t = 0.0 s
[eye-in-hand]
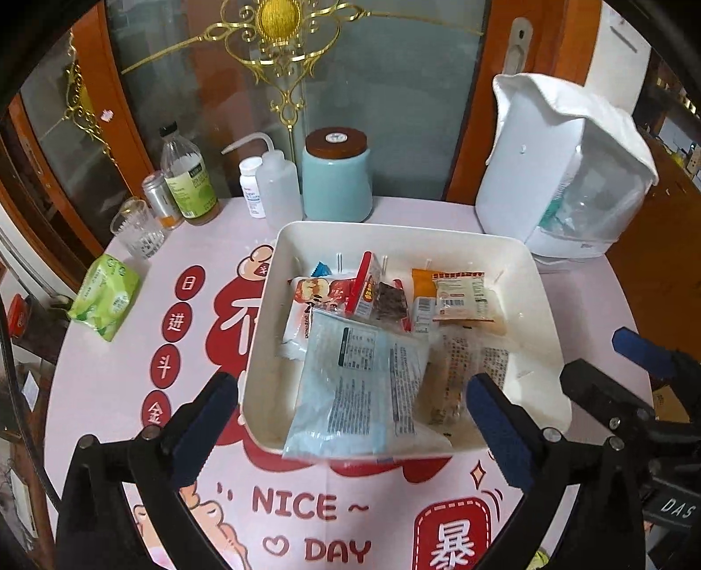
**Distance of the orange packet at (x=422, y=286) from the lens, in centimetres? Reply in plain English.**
The depth is 34.3 cm.

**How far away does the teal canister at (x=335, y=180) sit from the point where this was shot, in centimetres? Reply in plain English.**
It's roughly 35.1 cm from the lens.

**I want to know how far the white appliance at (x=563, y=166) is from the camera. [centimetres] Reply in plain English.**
20.9 cm or so.

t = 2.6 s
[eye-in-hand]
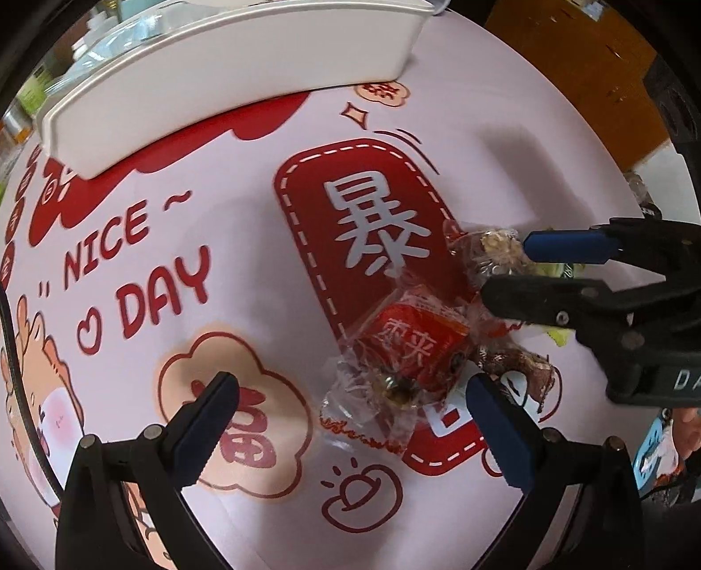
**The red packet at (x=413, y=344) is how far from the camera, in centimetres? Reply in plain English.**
The depth is 10.3 cm.

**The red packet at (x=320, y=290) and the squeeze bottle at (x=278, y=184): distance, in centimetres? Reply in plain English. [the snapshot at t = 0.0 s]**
Roughly 17.2 cm in a straight line.

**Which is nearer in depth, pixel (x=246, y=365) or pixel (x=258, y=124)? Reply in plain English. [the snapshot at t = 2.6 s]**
The closer one is pixel (x=246, y=365).

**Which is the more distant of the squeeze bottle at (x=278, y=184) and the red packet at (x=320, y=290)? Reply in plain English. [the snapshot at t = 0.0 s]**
My answer is the squeeze bottle.

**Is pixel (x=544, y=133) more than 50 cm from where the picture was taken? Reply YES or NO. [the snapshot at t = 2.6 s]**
NO

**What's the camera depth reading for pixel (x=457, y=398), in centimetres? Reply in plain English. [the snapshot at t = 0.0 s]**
About 23.5 cm from the camera.

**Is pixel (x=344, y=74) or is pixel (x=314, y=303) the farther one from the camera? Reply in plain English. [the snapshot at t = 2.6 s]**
The farther one is pixel (x=344, y=74).

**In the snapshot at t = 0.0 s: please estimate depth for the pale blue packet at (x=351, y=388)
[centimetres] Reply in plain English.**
Roughly 20.7 cm.

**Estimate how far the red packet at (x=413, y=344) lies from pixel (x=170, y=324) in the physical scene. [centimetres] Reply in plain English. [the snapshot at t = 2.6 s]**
It comes to 12.2 cm.

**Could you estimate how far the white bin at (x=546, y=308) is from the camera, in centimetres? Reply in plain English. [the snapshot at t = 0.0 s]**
Around 25.2 cm.

